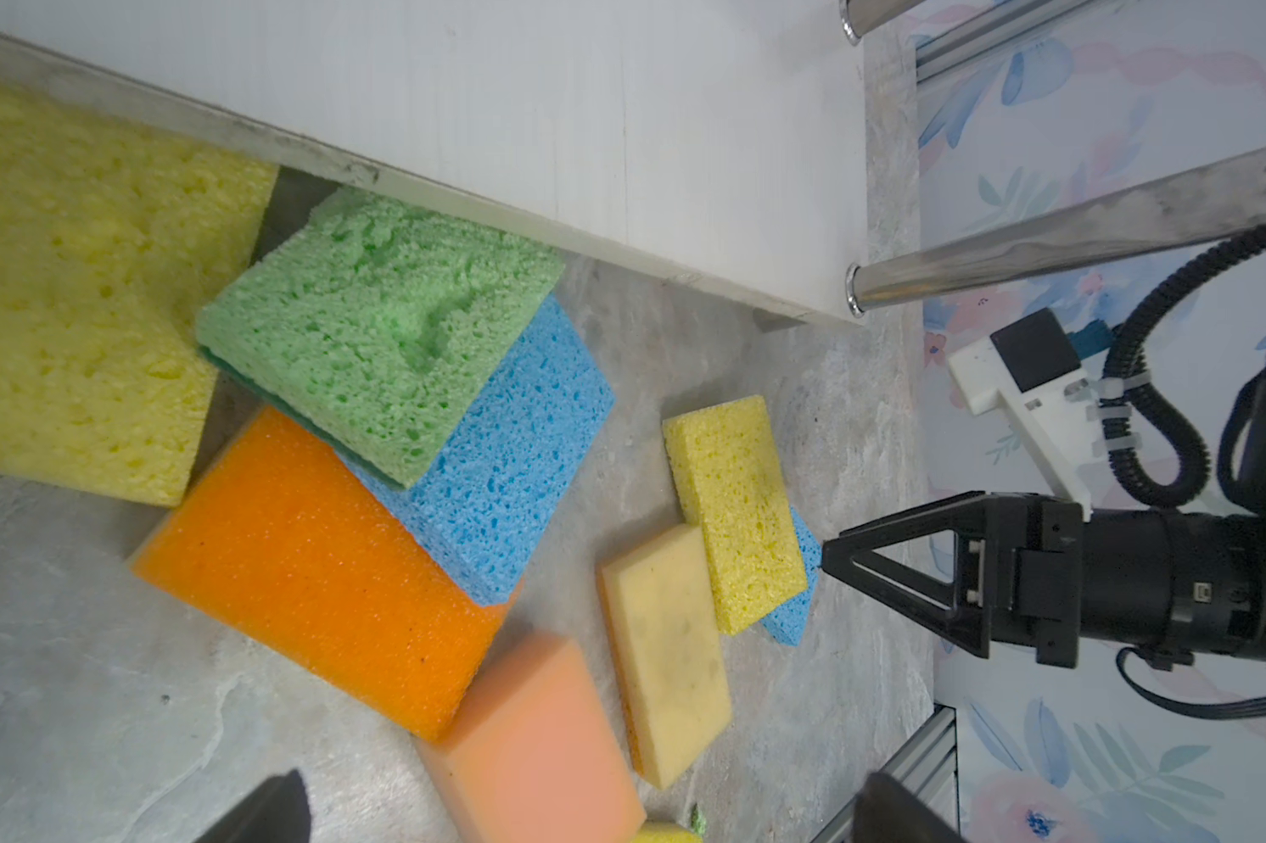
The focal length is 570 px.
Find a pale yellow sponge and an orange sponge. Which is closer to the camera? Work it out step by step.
Pale yellow sponge: at (719, 441), depth ≈ 33.7 cm
Orange sponge: at (283, 551), depth ≈ 17.8 cm
Compare the depths: 17.8 < 33.7
Answer: orange sponge
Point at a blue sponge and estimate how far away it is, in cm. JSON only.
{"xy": [476, 512], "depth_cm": 20.5}
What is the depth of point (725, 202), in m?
0.263
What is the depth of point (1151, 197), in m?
0.261
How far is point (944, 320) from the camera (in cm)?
69.0
